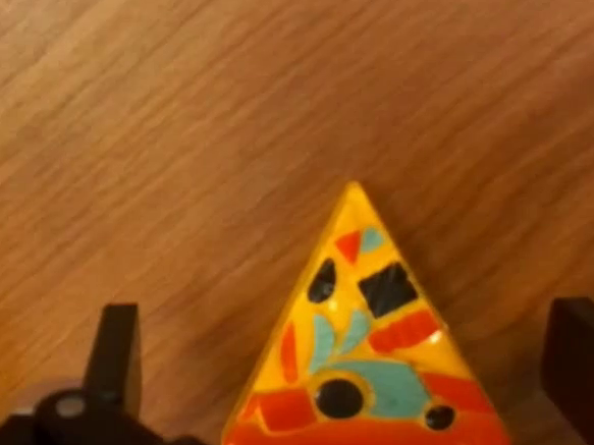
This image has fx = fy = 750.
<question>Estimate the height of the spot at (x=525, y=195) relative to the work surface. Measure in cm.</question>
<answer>0.0 centimetres</answer>
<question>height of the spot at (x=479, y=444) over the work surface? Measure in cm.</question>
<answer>1.6 centimetres</answer>
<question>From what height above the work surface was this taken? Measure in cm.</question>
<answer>17.0 centimetres</answer>
